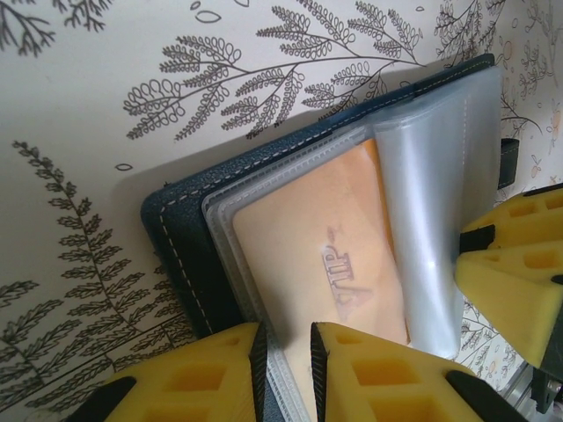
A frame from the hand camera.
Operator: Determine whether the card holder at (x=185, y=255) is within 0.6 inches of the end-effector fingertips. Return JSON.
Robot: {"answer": false}
